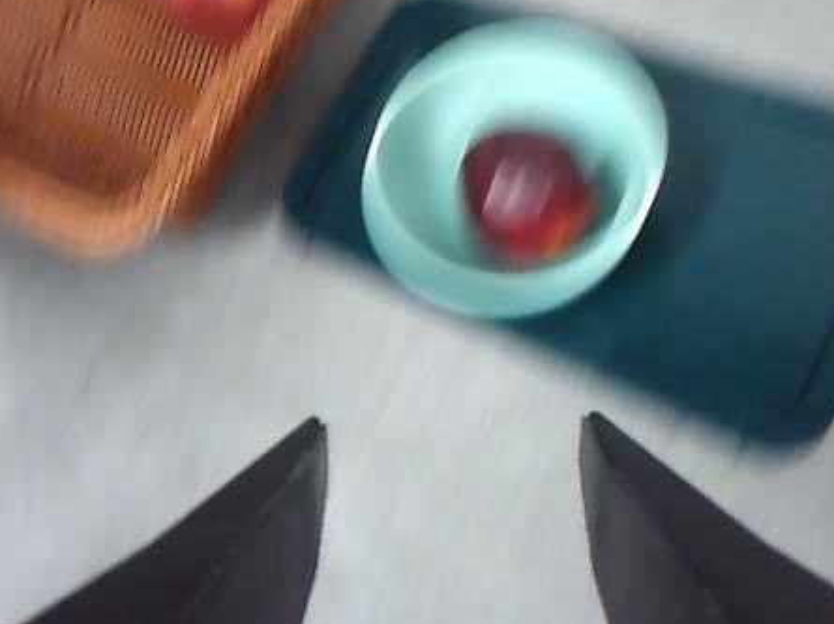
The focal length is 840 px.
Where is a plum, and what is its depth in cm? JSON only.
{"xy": [527, 195], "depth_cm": 33.4}
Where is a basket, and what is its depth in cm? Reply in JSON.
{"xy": [62, 96], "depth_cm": 47.0}
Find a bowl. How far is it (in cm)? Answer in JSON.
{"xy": [418, 195], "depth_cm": 37.2}
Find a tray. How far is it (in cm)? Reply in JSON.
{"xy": [791, 265], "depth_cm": 35.4}
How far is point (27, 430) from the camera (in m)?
0.411
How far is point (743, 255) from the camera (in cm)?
36.1
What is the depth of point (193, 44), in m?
0.464
